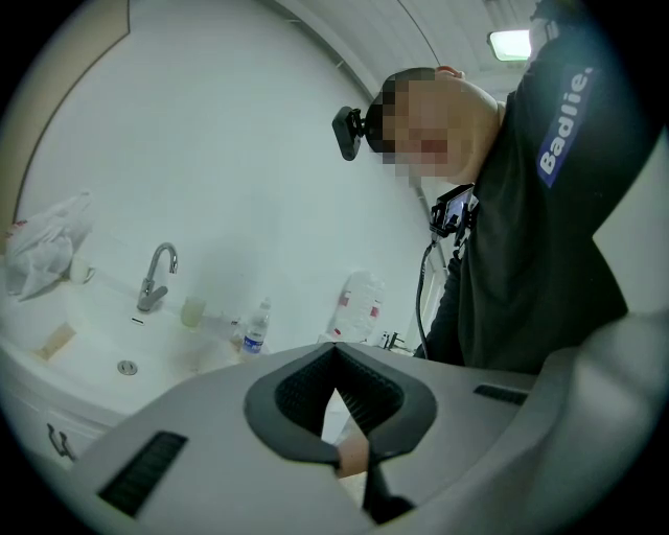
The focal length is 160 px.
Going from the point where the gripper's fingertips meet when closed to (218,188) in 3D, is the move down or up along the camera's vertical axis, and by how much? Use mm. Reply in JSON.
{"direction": "up", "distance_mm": 375}

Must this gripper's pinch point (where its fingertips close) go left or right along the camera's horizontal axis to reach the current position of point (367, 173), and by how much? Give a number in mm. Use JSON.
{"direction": "right", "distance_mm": 260}

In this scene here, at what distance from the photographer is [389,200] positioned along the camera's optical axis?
1.428 m

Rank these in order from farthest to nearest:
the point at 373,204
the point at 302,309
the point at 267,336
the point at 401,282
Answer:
the point at 401,282, the point at 373,204, the point at 302,309, the point at 267,336

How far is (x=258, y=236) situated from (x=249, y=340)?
1.456ft

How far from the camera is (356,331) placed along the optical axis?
97.2cm

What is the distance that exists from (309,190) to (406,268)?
5.067ft

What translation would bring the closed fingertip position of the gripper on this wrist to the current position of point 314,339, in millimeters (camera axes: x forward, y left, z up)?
(869, 140, -415)

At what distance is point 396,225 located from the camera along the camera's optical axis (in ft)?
5.193

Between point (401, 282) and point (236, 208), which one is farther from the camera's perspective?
point (401, 282)

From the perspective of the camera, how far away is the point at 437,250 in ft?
9.884

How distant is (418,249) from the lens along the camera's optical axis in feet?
7.050

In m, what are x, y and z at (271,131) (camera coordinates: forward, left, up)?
(0.606, 0.312, 0.680)

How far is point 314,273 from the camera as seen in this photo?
3.009 ft

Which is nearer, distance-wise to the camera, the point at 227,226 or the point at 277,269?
the point at 227,226

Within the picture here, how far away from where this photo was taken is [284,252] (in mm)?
773

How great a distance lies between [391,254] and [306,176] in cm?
113.1

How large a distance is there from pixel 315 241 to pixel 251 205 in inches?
15.54

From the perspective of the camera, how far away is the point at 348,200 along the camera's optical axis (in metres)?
1.045

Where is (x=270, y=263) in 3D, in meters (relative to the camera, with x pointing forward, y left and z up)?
(0.725, 0.307, 0.019)

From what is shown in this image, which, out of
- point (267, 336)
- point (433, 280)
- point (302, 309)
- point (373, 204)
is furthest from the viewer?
point (433, 280)

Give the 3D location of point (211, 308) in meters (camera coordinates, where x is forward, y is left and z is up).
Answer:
(0.553, 0.513, -0.172)

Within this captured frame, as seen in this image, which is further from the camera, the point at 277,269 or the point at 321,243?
the point at 321,243

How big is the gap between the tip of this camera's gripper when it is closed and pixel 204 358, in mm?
601

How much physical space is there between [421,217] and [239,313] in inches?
97.94

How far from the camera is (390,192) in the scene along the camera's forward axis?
4.701 ft

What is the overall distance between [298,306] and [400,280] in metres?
1.376
